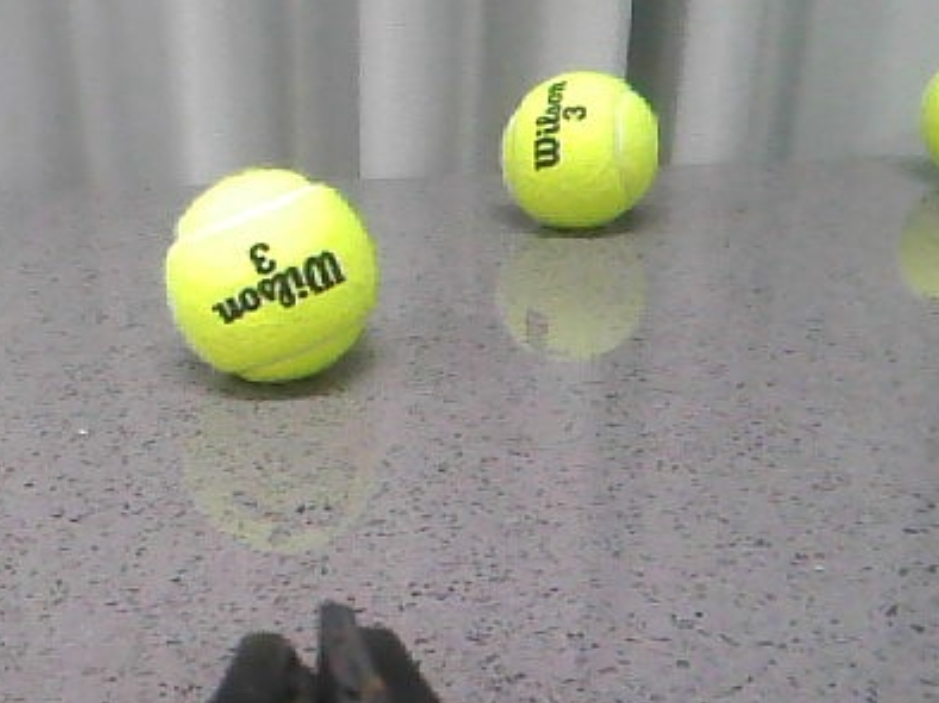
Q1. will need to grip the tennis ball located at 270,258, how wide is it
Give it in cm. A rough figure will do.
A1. about 7 cm

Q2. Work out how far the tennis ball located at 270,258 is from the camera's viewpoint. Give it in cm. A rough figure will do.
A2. about 36 cm

